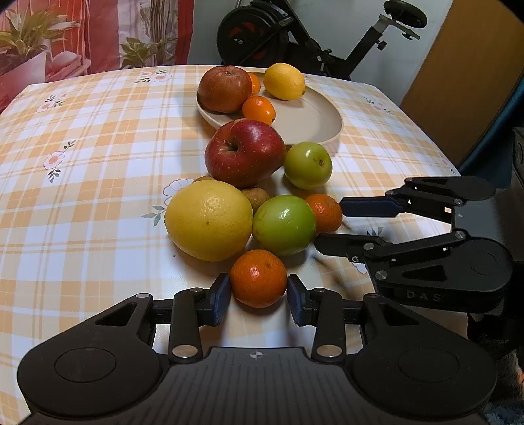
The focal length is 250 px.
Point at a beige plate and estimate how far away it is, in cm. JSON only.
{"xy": [310, 118], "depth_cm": 32.5}
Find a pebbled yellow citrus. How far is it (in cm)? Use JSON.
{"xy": [208, 219], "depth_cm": 14.4}
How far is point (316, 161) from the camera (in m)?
0.213
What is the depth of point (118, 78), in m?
0.329
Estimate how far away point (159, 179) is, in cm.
21.7
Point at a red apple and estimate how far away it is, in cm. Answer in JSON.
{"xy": [244, 151], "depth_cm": 18.5}
